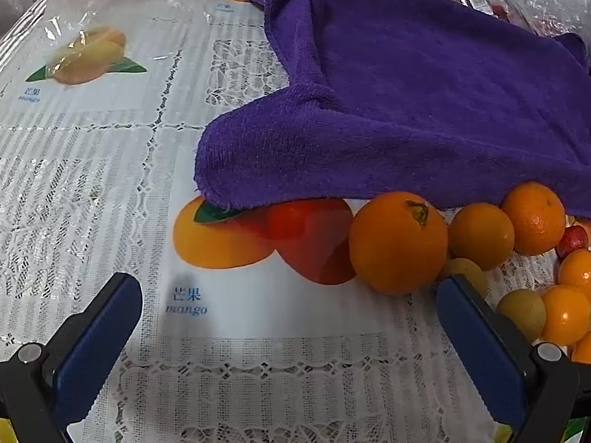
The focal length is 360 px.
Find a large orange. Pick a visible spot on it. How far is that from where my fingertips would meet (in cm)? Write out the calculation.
Where the fingertips would meet: at (290, 267), depth ≈ 13.1 cm
Large orange: at (397, 237), depth ≈ 12.9 cm
Ahead = object depth − fingertip depth = 12.9 − 13.1 = -0.2 cm
Right of the fingertips ≈ 4.0 cm
Down from the fingertips ≈ -1.1 cm
Straight-line distance = √(ahead² + right² + down²) = √((-0.2)² + 4.0² + (-1.1)²) = 4.2 cm
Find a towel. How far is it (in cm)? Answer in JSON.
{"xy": [413, 91], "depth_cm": 23.5}
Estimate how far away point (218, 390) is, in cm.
11.1
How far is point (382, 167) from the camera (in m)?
0.164
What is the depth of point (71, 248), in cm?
13.3
